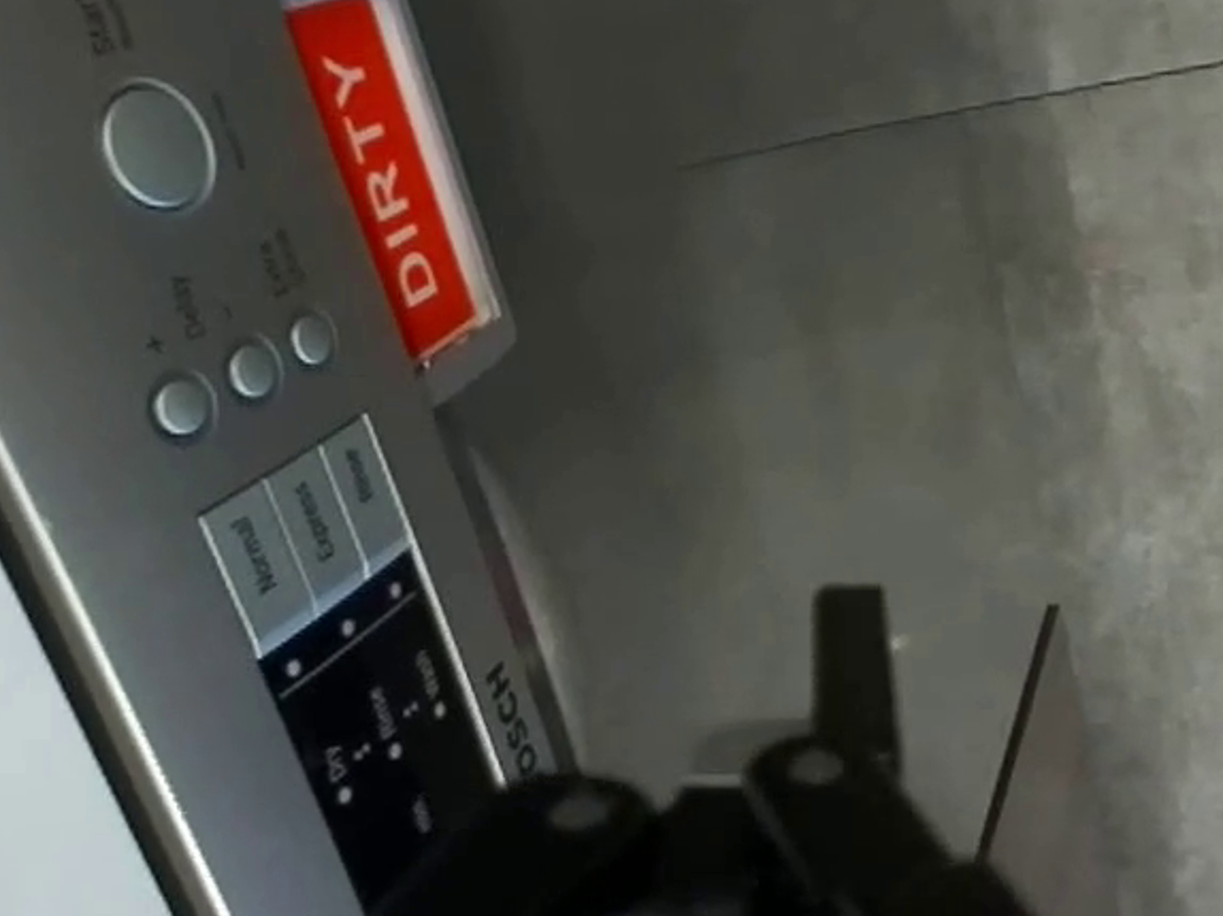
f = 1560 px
1. I'd like to know the width of the larger button.
Best guess: 0.7 inches.
2. Depth of the larger button from the viewer?
Somewhere near 10.4 inches.
